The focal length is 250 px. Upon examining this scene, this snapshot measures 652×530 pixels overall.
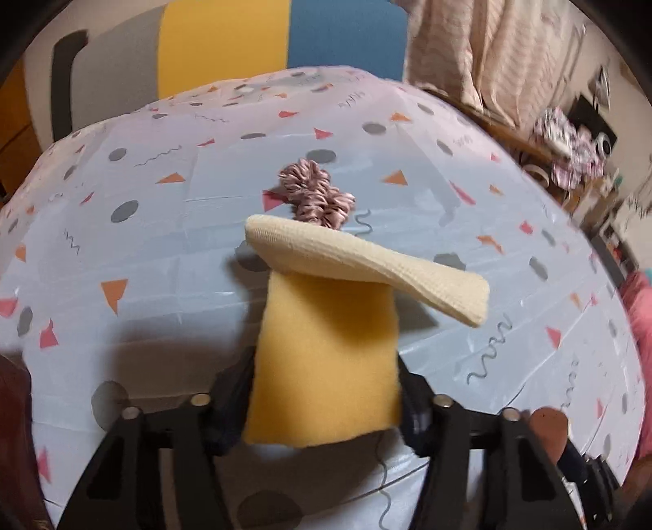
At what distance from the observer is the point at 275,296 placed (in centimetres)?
10.2

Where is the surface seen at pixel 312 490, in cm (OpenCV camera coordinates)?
(-0.4, 9.6, 8.8)

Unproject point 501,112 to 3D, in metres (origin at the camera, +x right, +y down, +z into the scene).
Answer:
(0.756, -0.718, 0.642)

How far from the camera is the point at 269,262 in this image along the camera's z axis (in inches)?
4.30

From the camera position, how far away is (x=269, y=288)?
0.11 metres

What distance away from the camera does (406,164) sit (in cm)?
24.1

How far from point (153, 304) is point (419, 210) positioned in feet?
0.72

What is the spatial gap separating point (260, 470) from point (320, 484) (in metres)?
0.03

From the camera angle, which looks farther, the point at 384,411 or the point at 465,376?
the point at 465,376

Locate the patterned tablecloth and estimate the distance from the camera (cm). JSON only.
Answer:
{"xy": [163, 253], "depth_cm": 14.8}

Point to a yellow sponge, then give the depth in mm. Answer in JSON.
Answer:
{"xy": [326, 367], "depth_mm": 89}

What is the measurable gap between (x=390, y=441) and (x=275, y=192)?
19.4cm

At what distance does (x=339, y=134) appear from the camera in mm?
263

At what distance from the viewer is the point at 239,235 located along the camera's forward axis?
0.540 ft

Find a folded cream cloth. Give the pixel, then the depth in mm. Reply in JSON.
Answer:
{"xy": [367, 265], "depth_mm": 84}

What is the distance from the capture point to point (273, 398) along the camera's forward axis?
8.2 centimetres

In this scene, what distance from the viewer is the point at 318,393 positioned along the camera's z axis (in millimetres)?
84

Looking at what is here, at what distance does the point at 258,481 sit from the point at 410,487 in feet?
0.25

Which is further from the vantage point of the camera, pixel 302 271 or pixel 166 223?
pixel 166 223

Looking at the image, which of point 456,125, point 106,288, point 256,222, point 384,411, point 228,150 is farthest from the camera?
point 456,125

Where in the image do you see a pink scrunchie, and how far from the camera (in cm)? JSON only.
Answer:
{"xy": [316, 196], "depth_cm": 16.7}
